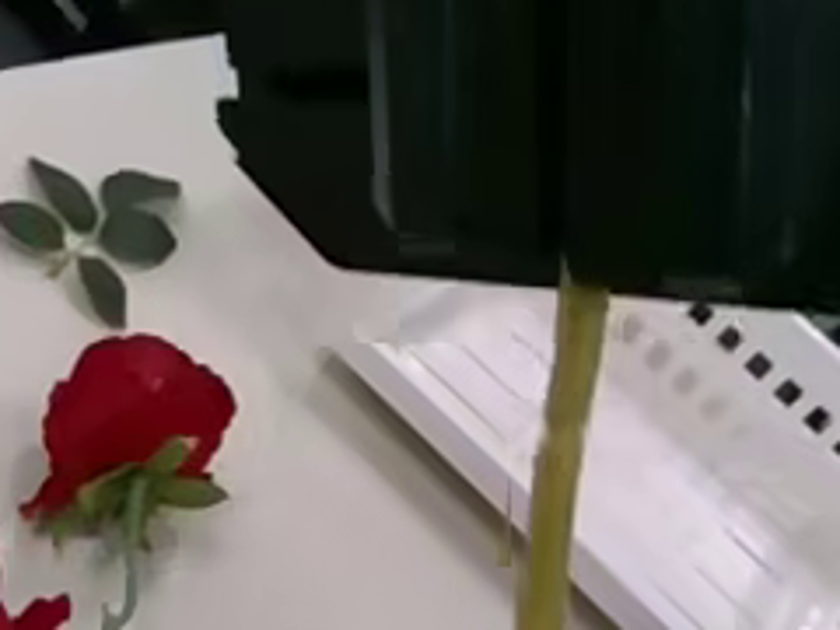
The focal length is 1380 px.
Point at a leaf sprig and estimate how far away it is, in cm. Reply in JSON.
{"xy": [57, 222], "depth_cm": 74.2}
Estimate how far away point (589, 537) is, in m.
0.775
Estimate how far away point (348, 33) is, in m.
0.141
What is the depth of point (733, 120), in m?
0.093
